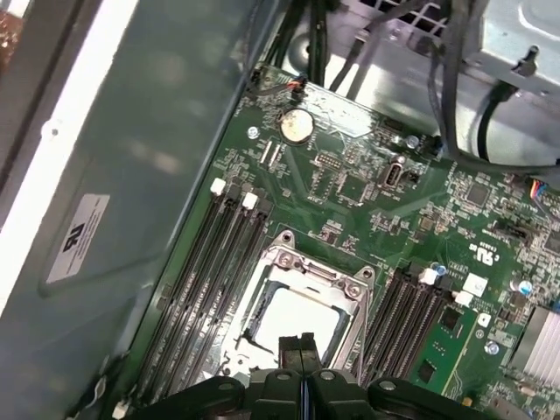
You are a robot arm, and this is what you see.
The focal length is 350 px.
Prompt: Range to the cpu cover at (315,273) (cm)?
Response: 21.4cm.

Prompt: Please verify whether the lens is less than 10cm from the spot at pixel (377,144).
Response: No.

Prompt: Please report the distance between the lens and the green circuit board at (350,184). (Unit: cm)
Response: 21.9cm.

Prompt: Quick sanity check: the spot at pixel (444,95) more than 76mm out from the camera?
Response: Yes.

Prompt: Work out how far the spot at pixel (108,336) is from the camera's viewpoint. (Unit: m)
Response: 0.190m.

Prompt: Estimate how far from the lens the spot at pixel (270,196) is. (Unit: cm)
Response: 22.0cm.

